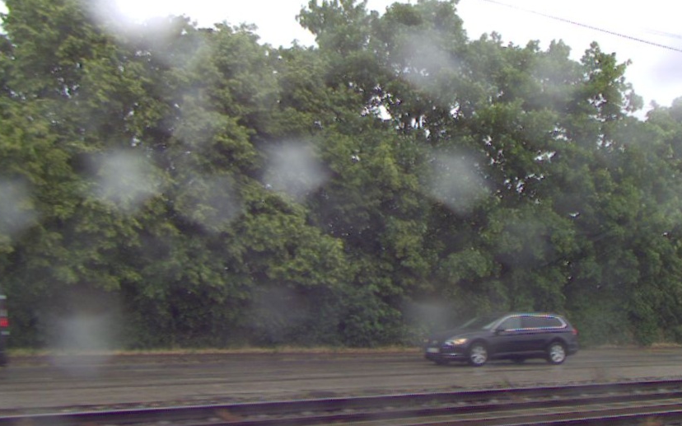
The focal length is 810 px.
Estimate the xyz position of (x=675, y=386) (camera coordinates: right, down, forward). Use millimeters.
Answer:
(5217, 2601, 12672)

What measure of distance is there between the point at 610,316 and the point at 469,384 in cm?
2292

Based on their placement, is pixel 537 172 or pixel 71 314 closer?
pixel 71 314

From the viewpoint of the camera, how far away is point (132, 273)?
24.5m

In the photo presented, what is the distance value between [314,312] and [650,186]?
773 inches

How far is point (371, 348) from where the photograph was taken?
2416cm

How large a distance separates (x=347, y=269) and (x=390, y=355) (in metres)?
3.43

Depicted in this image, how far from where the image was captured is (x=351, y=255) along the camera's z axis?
27.5 metres

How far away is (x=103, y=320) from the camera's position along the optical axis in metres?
24.6

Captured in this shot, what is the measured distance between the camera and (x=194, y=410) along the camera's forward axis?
840cm

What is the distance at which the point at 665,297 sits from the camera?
3582 centimetres

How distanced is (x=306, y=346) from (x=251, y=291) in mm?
2688

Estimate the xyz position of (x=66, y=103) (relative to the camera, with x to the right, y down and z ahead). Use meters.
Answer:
(-8.32, -3.16, 24.66)

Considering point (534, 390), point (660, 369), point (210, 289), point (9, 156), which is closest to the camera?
point (534, 390)

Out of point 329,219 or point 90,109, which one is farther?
point 329,219

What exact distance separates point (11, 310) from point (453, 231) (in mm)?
18712

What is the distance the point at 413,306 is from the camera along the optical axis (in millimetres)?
30078

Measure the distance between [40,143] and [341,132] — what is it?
1030cm

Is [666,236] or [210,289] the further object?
[666,236]

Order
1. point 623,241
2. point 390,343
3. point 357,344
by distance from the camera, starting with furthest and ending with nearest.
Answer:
point 623,241 > point 390,343 > point 357,344

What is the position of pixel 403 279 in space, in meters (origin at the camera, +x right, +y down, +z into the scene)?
(2.21, 2.32, 29.08)

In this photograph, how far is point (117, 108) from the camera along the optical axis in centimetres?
2634

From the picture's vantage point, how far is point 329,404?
926 centimetres
